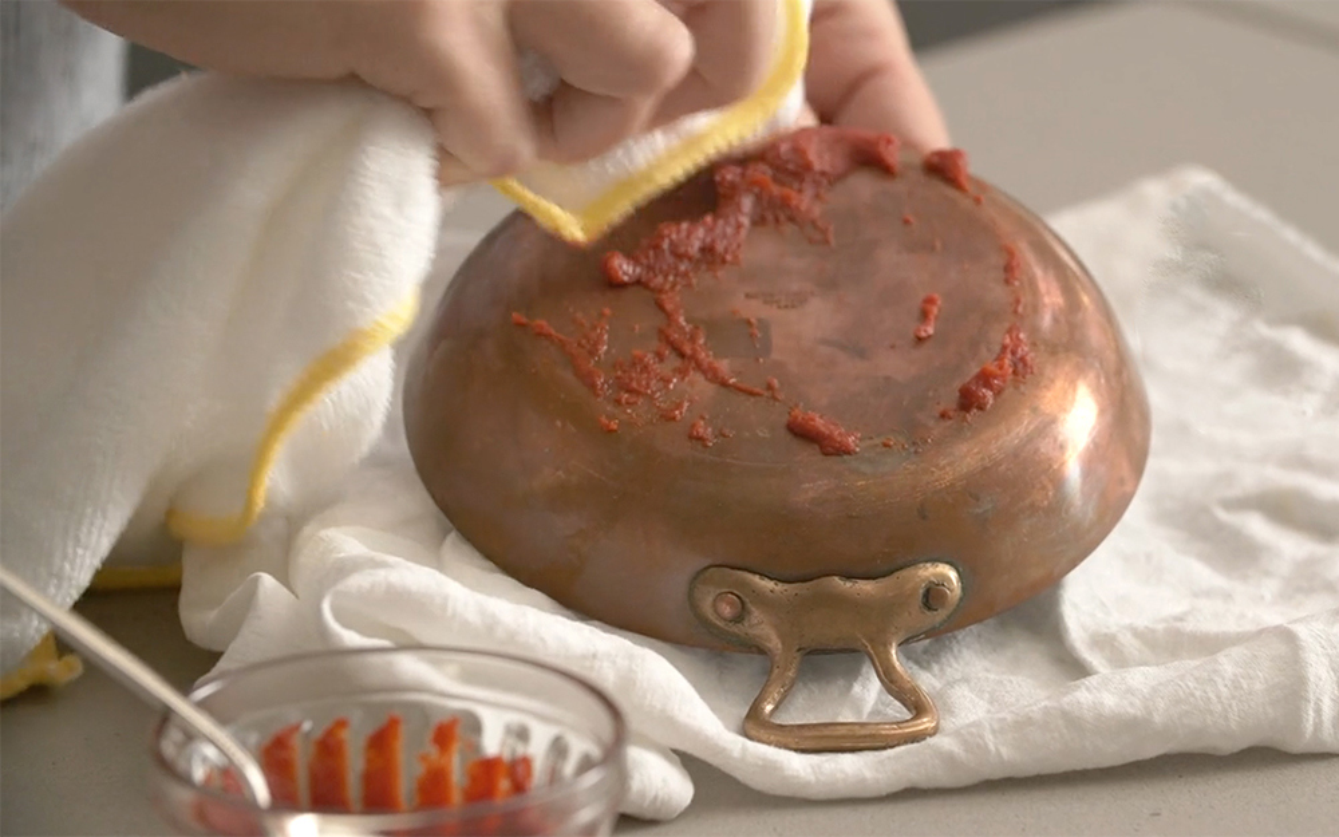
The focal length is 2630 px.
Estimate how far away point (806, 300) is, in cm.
74.2
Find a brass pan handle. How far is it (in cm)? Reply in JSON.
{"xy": [830, 631], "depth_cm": 69.2}
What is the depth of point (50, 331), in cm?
71.4
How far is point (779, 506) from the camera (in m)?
0.688
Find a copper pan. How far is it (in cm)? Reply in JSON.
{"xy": [769, 482], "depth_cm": 69.1}
